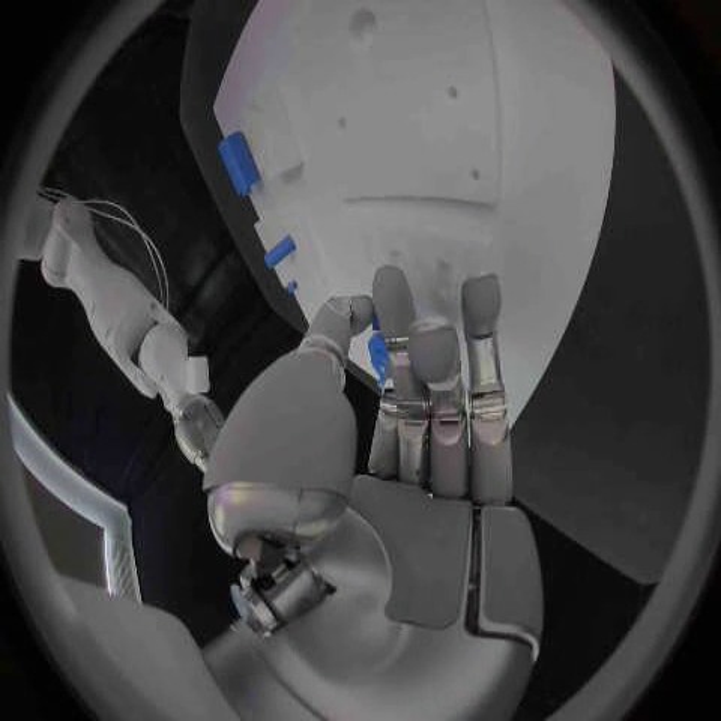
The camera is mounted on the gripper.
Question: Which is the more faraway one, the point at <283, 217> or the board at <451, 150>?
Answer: The point at <283, 217>

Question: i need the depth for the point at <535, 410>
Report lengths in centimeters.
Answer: Roughly 12.6 centimeters

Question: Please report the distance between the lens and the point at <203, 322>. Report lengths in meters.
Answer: Roughly 0.978 meters

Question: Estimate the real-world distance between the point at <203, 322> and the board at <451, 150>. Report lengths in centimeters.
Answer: Roughly 134.8 centimeters

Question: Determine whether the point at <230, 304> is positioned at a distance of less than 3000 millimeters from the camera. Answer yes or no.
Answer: Yes

